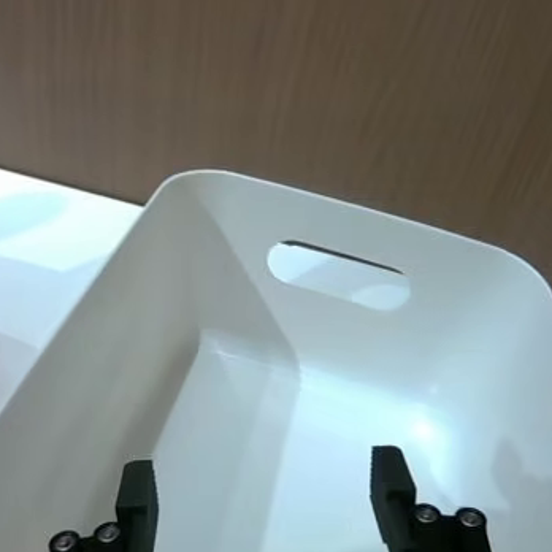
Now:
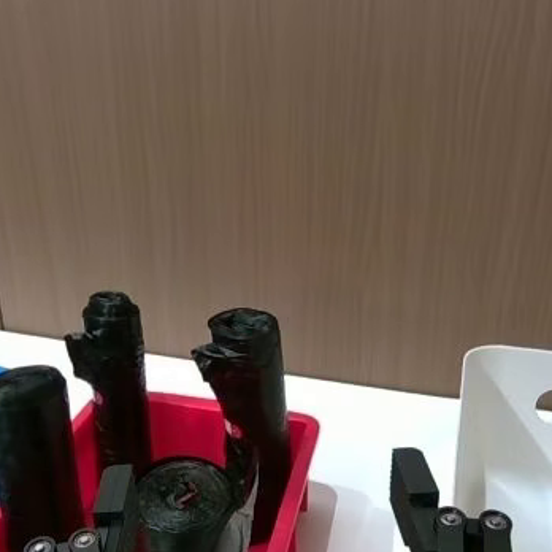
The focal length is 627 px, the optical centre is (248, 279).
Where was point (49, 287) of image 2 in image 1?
out of view
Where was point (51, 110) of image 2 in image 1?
out of view
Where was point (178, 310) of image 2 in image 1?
out of view
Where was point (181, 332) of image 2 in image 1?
out of view
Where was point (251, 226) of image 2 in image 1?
out of view
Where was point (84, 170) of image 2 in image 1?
out of view
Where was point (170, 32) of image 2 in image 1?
out of view
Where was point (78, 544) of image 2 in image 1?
on the gripper
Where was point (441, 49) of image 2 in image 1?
out of view
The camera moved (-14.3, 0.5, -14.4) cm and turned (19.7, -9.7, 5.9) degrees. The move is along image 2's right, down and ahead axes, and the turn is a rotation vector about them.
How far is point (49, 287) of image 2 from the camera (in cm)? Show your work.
In image 1: out of view, so can't triangulate
Depth ≈ 71.8 cm
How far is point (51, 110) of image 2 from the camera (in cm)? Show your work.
In image 1: out of view, so can't triangulate
Depth ≈ 63.5 cm
